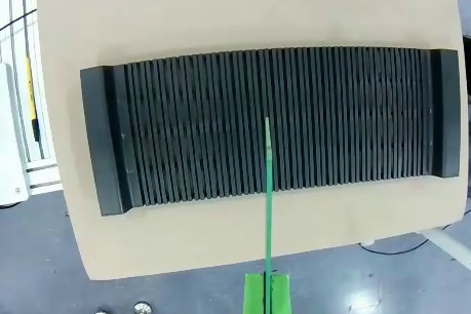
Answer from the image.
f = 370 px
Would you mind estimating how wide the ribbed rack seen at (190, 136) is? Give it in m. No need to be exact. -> 0.18 meters, roughly.
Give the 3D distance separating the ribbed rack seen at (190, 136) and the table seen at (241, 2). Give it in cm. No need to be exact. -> Just about 18 centimeters.
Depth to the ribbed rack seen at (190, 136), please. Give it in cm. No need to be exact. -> The depth is 43 centimeters.
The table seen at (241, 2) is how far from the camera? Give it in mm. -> Looks like 418 millimeters.
